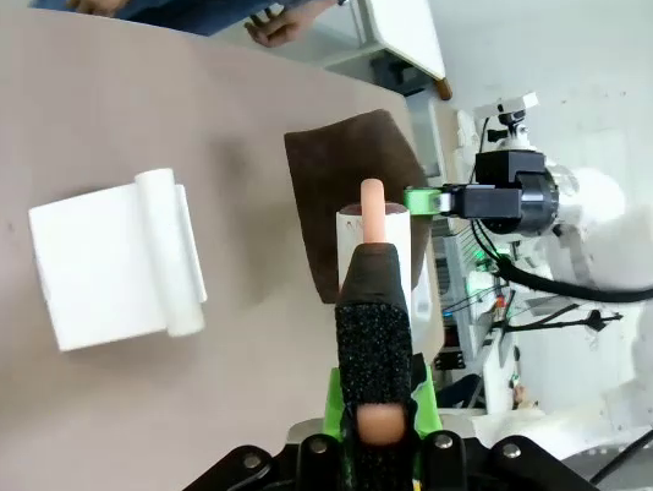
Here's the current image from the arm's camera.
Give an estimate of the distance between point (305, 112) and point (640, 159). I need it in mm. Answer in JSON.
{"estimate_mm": 3274}

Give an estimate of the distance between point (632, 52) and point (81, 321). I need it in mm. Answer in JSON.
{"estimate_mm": 3737}

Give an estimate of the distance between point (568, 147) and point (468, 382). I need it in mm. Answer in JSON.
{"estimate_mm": 2005}

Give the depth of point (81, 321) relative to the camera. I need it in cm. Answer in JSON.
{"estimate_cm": 27.4}

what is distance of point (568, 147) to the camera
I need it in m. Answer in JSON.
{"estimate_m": 3.043}

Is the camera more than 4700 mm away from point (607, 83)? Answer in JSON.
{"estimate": false}

